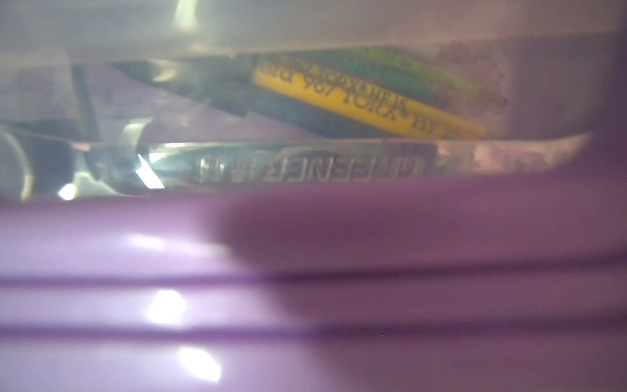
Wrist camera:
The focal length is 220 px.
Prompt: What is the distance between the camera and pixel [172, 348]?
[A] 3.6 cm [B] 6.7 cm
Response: [B]

